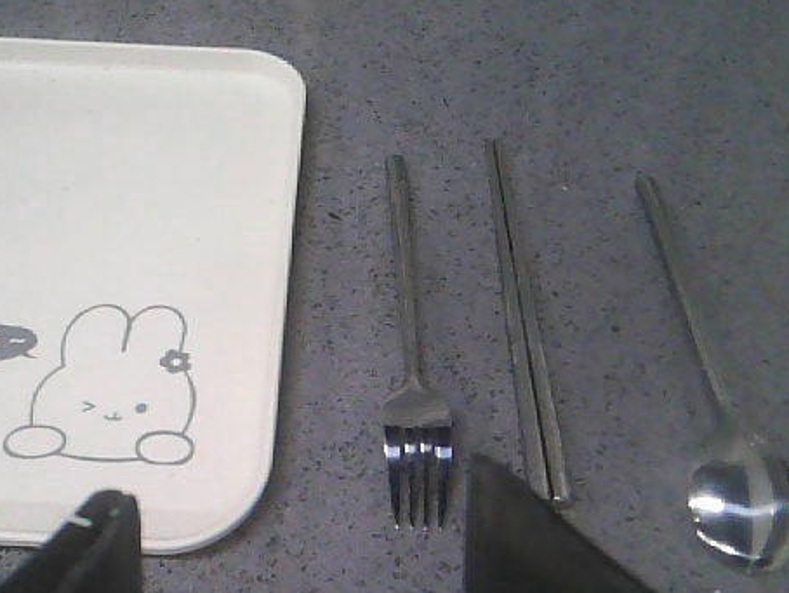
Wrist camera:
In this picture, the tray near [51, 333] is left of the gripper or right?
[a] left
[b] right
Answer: a
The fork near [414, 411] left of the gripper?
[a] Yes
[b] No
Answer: b
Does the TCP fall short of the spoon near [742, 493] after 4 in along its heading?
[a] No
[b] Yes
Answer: b
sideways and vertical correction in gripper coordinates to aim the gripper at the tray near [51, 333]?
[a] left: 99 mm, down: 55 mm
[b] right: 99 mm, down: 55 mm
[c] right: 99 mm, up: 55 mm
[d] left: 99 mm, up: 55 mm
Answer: a
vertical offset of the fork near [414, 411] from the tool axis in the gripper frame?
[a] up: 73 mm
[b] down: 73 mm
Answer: b
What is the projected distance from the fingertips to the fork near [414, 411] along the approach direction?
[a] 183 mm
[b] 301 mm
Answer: a
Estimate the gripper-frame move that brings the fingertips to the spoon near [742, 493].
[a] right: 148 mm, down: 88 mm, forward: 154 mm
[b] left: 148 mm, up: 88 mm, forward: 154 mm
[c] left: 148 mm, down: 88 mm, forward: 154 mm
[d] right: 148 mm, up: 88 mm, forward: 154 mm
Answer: a
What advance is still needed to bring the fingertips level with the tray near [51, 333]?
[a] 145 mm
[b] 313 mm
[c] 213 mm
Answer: c
